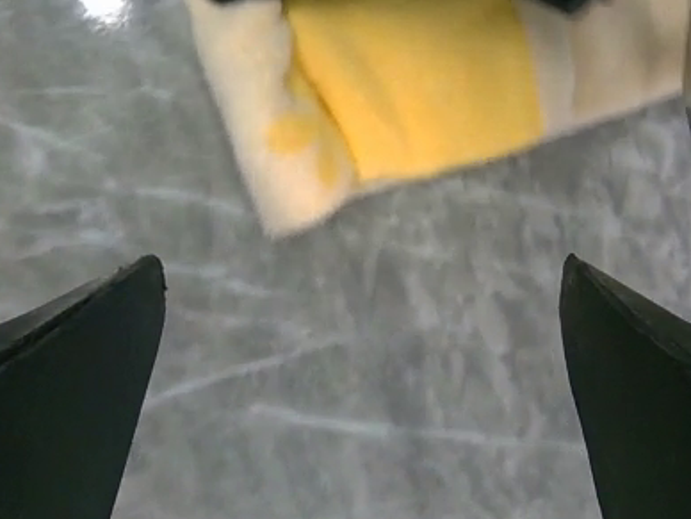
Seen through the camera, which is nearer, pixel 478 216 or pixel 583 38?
pixel 583 38

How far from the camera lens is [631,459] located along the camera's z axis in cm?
10.7

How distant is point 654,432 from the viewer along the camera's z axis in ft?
0.318

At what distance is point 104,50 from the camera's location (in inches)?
9.70

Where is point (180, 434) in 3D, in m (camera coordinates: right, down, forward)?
(-0.066, 0.069, 0.292)

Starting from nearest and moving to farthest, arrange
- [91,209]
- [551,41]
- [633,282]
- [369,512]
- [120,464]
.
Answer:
[120,464], [551,41], [91,209], [633,282], [369,512]

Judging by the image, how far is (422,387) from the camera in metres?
0.295

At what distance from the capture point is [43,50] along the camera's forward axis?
24.5 cm

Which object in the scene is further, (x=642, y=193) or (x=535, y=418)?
(x=535, y=418)

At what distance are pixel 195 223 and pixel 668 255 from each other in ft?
0.635

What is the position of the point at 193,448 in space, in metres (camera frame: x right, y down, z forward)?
(-0.061, 0.075, 0.294)

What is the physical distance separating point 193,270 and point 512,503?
173 mm

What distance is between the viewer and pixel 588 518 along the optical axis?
0.321 meters

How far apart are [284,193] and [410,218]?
0.216 feet

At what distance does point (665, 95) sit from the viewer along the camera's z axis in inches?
10.42

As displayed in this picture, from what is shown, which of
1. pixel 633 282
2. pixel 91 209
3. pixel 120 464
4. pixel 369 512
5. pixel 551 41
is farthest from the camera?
pixel 369 512

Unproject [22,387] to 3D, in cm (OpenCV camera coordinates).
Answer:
(-4.3, 1.7, 9.7)

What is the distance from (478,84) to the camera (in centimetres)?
23.8

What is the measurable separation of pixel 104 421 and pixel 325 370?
0.554 feet

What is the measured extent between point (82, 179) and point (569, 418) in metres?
0.221

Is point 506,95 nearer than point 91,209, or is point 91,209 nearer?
point 506,95

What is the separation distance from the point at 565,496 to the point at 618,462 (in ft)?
0.735

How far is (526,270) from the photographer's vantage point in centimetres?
28.4
